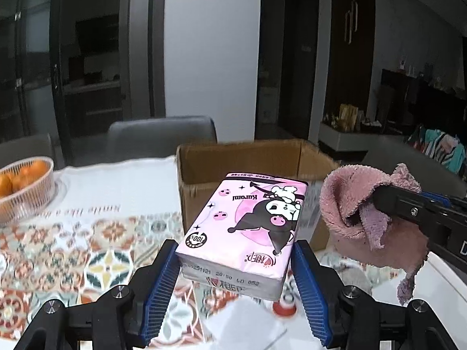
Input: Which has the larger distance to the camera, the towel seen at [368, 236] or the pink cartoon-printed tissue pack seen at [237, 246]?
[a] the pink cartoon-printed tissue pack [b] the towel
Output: [b] the towel
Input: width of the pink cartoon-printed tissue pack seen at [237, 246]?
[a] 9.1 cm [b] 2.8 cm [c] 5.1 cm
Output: [c] 5.1 cm
